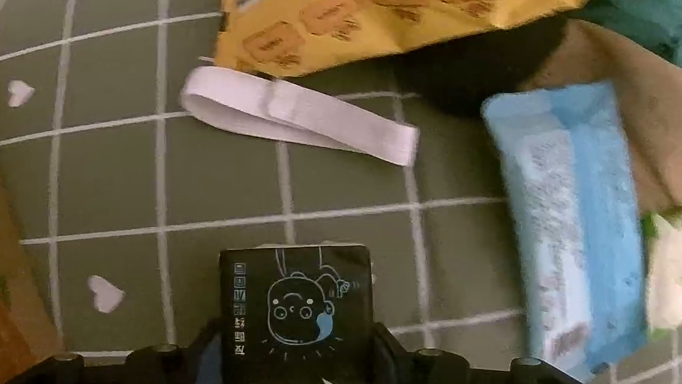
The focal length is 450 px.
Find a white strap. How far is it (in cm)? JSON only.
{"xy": [297, 116], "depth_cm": 15.4}
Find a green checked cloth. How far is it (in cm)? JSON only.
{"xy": [112, 95], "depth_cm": 16.5}
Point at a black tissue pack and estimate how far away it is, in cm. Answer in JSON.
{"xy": [297, 341], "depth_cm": 12.3}
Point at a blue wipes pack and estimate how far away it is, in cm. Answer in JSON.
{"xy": [568, 227], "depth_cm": 14.3}
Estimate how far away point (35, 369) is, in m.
0.080
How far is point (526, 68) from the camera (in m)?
0.144
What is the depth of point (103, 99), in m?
0.165
